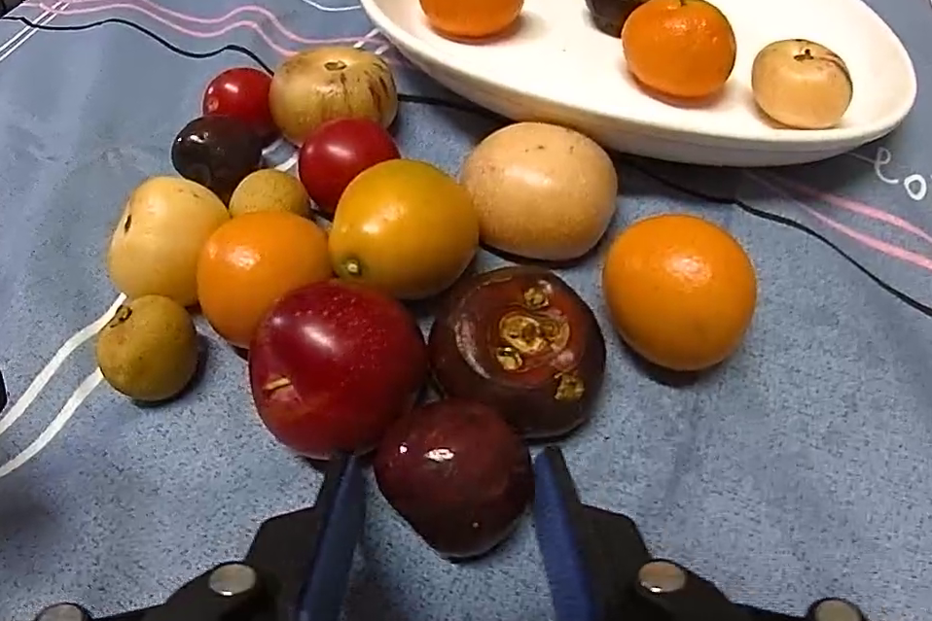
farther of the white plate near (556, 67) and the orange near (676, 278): the white plate
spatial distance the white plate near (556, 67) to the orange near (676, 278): 5 inches
